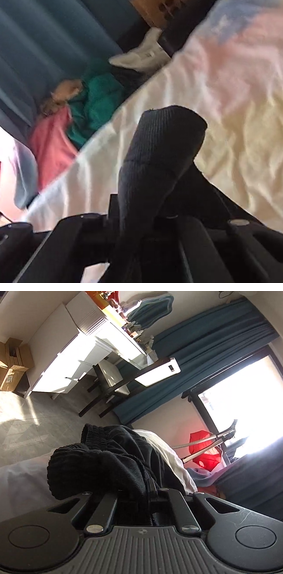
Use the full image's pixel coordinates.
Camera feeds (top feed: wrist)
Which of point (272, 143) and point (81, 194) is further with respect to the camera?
point (81, 194)

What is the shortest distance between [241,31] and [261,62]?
0.151 metres

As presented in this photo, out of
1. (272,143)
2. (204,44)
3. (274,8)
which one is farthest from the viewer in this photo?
(204,44)

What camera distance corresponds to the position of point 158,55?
1.318 metres

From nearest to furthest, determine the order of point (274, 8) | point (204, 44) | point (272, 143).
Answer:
point (272, 143) < point (274, 8) < point (204, 44)

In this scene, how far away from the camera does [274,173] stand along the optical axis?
0.387 metres

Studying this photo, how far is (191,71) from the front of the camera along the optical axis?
2.350 feet

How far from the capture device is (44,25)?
157.2 cm

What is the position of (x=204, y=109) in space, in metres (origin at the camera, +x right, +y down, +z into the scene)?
(0.113, -0.055, 0.578)

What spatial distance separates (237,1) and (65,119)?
3.006ft

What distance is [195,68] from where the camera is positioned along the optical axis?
27.92 inches

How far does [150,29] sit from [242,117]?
124.6 centimetres

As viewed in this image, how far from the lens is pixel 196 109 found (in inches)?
23.64

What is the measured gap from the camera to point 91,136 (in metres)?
1.283

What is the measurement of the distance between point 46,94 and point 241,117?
1302mm

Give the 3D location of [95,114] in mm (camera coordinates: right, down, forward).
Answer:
(-180, -106, 1270)

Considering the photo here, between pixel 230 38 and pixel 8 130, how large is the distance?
1.086 m

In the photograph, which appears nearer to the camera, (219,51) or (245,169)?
(245,169)

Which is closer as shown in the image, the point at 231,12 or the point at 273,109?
the point at 273,109

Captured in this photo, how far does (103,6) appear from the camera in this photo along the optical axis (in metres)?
1.654

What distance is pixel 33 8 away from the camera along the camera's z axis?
152.5 centimetres

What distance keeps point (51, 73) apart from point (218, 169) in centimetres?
135.3

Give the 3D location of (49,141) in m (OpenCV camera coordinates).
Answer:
(-0.407, 0.000, 1.419)
